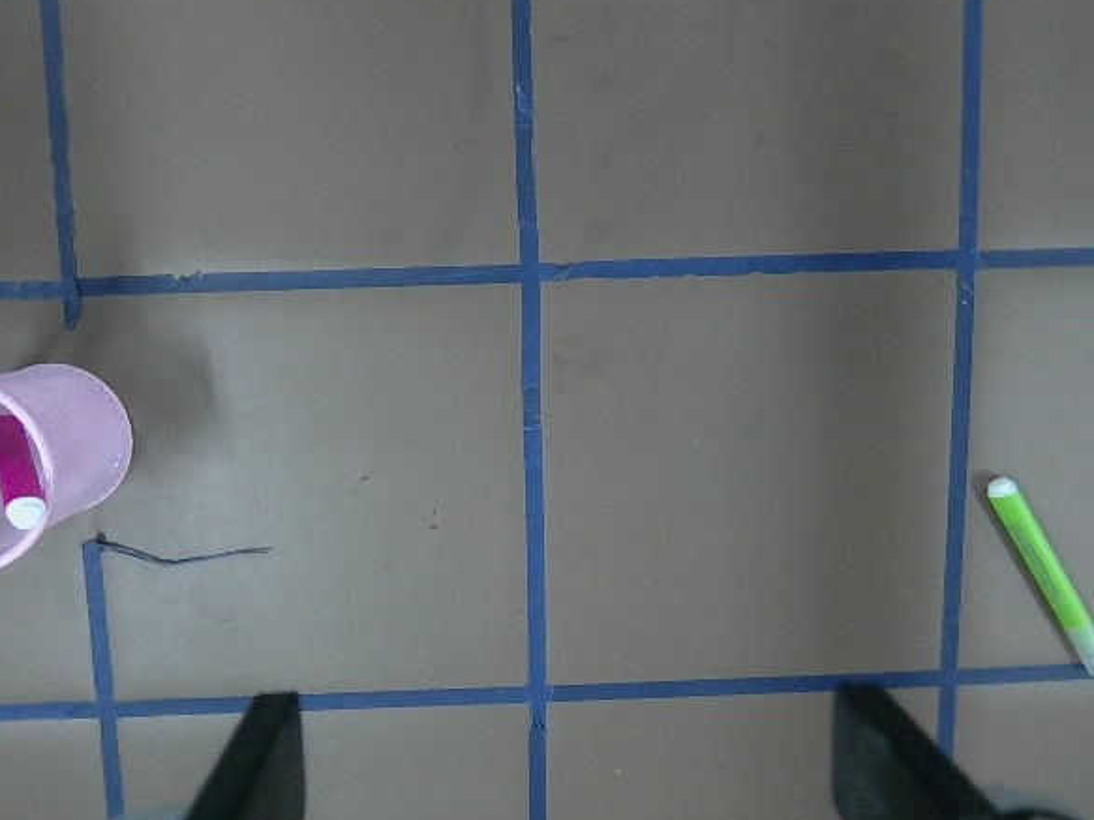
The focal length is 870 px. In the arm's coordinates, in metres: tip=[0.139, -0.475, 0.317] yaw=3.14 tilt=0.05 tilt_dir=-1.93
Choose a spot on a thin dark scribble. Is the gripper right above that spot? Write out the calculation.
Thin dark scribble: pixel (171, 561)
Where the gripper would land: (510, 462)
Gap right in the picture ≈ -0.190 m
Gap up in the picture ≈ -0.050 m
Picture right, in the arm's axes = (cos(yaw), sin(yaw)) = (cos(3.14), sin(3.14)) = (-1.000, 0.002)
Picture up, in the arm's axes = (-sin(yaw), cos(yaw)) = (-0.002, -1.000)
Move = gap right * picture right + gap up * picture up = -0.190 * (-1.000, 0.002) + (-0.050) * (-0.002, -1.000) = (0.190, 0.050) m
Goal = tip + move = (0.139, -0.475) + (0.190, 0.050) = (0.329, -0.425) m
Distance to move = sqrt(0.190^2 + 0.050^2) = 0.196 m
Lined up (within 0.02 m)? 0.196 >= 0.02, so no
